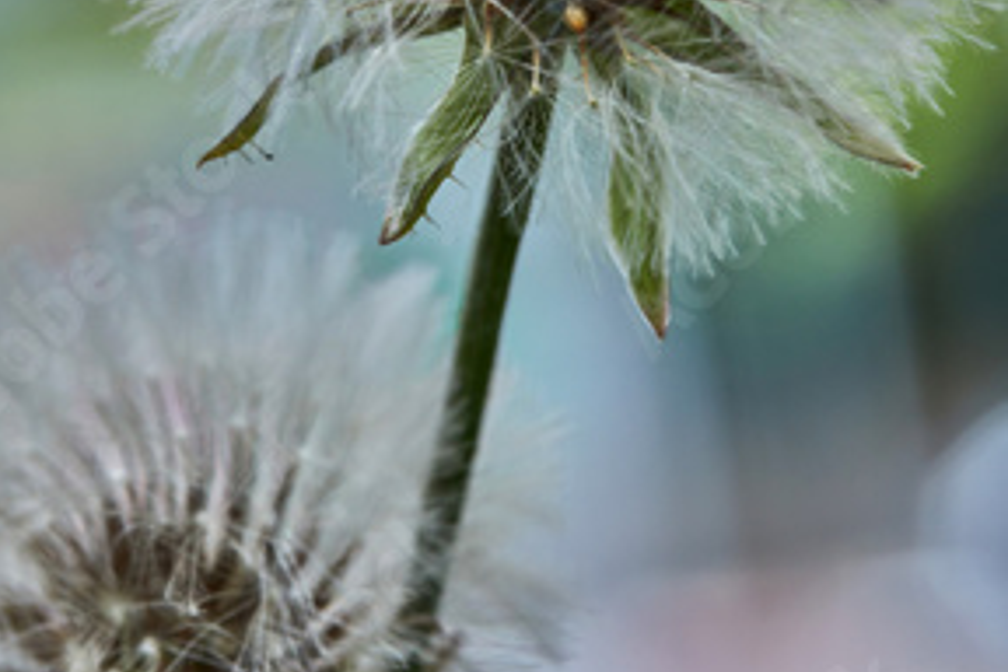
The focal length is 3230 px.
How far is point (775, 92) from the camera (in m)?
0.140
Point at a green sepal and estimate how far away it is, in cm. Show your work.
Location: (306, 75)
Edges: (201, 159), (453, 15)
Size in the image = sqrt((453 - 201)^2 + (159 - 15)^2) = 290 px
True size: about 1.3 cm
Depth = focal length * true size / size in the image = 3230 * 1.3 / 290 = 14.5 cm
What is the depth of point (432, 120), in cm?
14.0
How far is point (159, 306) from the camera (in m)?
0.162
